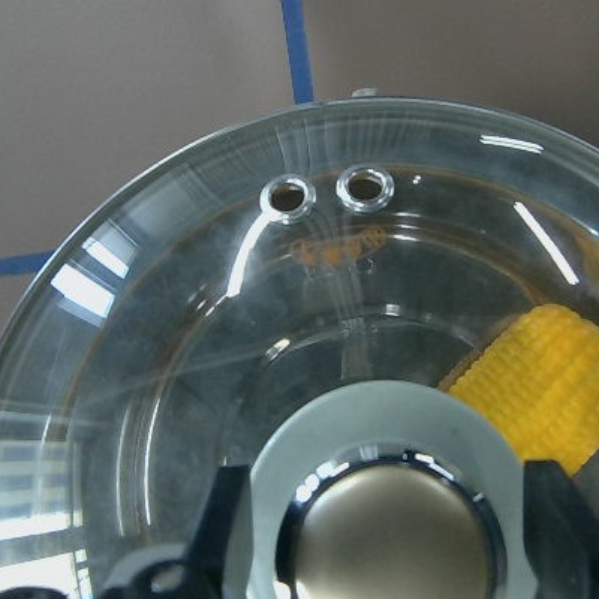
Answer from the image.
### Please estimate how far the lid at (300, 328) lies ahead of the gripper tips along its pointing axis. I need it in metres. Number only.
0.105

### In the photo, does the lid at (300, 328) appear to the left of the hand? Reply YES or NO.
YES

